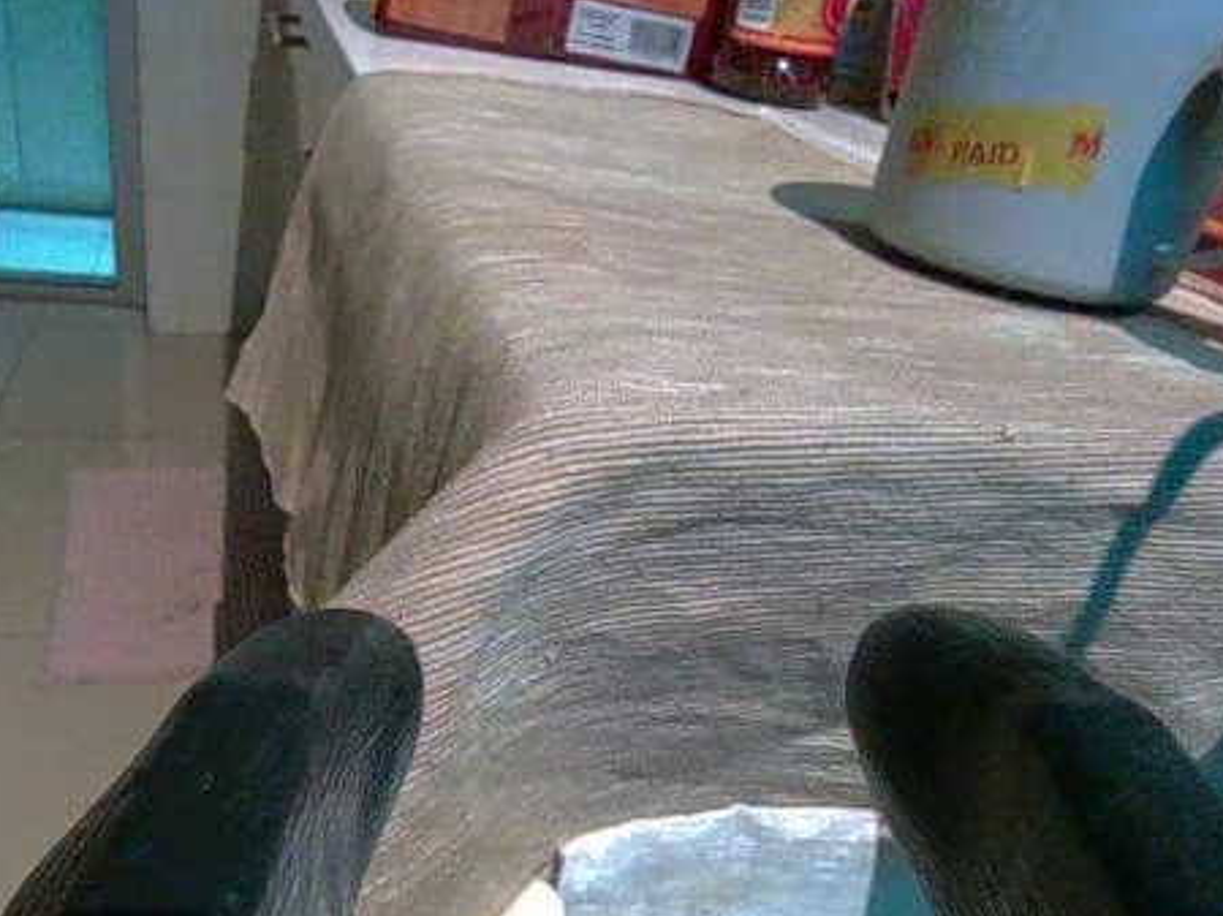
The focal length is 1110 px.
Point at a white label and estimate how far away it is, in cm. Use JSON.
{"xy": [607, 31], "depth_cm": 59.4}
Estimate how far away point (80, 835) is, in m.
0.06
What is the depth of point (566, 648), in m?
0.18
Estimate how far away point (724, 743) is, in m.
0.22
